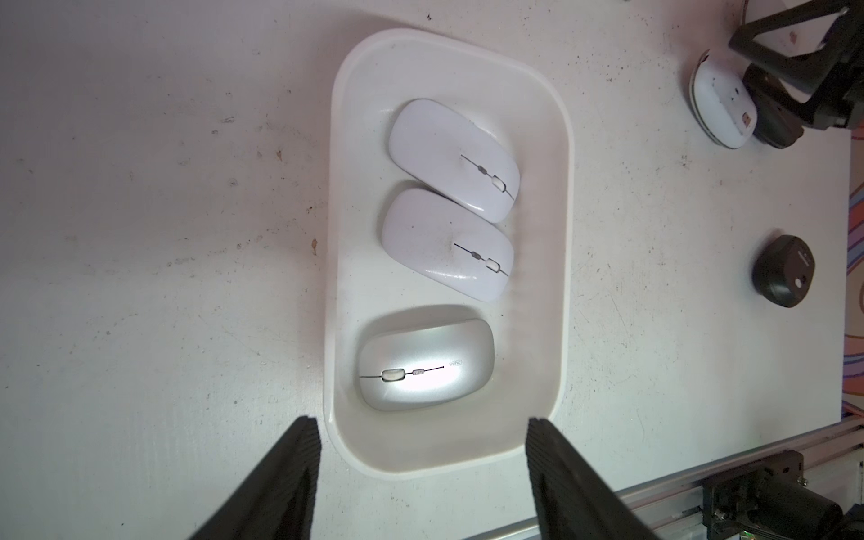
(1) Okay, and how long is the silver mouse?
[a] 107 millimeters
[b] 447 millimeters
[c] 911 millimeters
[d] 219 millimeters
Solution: [a]
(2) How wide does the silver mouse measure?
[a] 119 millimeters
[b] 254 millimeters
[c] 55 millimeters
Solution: [c]
